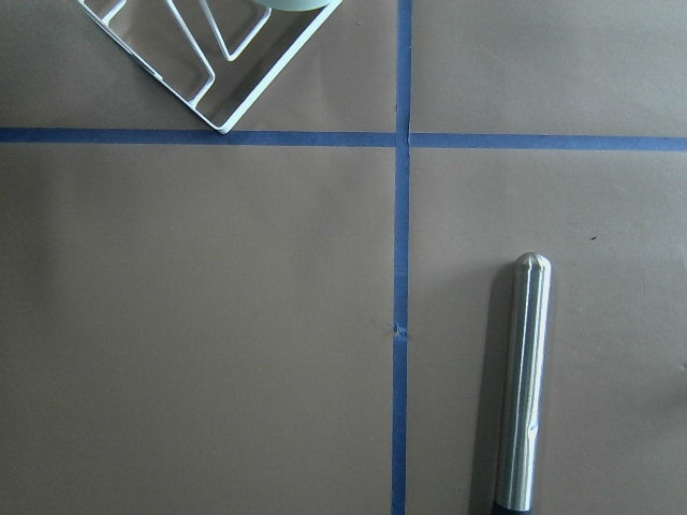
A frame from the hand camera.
Q: depth of the spot at pixel column 320, row 168
Measure in mm.
A: Approx. 341 mm
Q: Determine whether the spot at pixel column 486, row 35 is located at a distance greater than 190 mm from the camera. (yes/no)
A: Yes
Q: 800 mm — is the spot at pixel column 362, row 201 closer than that to the camera? (yes/no)
A: Yes
Q: How far from the camera would you say the spot at pixel column 319, row 20 is (mm)?
A: Approx. 335 mm
Q: distance from the spot at pixel column 320, row 168 to the spot at pixel column 242, row 122 (mm)?
A: Approx. 61 mm
Q: If I'm looking through this camera, how far away is the spot at pixel column 23, row 288 (mm)?
A: Approx. 337 mm
Q: What depth would a depth sensor at the camera report for the spot at pixel column 543, row 217 (mm)?
A: Approx. 348 mm
Q: Please report the distance between the lens and the spot at pixel column 242, row 122. Measure in mm.
A: Approx. 338 mm
